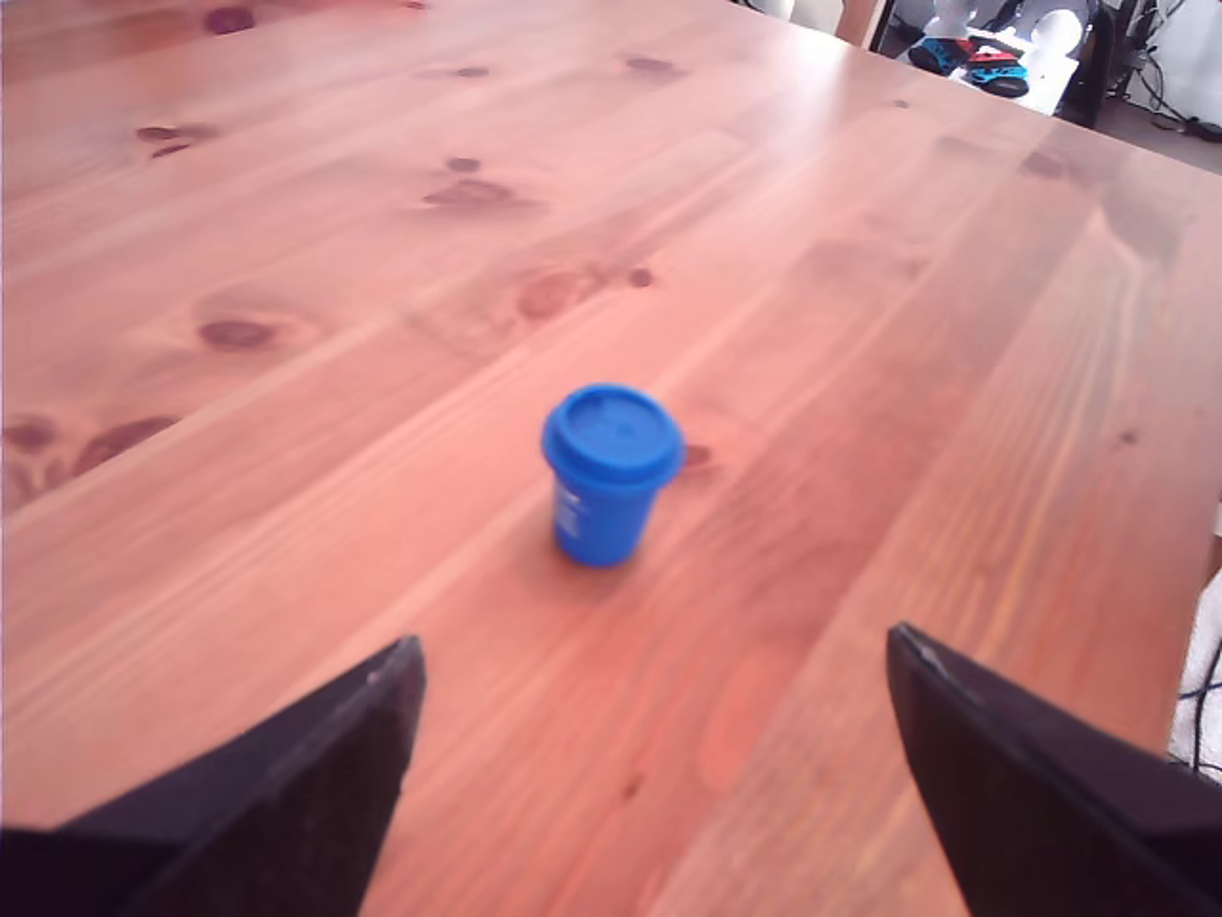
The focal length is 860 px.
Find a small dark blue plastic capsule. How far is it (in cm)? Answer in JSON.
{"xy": [608, 476], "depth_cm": 20.8}
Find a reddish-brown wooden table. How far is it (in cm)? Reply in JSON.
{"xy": [289, 230], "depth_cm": 33.5}
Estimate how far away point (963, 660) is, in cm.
11.4
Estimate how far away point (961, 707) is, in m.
0.101
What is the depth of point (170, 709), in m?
0.192
